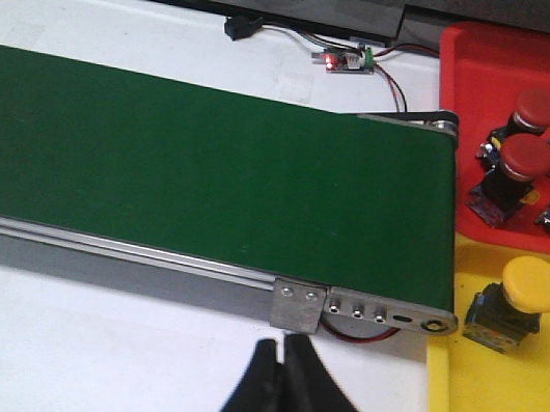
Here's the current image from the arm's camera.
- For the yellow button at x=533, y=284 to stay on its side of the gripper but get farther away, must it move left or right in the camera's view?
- right
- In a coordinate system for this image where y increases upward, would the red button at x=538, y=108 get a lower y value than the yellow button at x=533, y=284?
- no
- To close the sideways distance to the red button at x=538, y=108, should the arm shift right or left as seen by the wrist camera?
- right
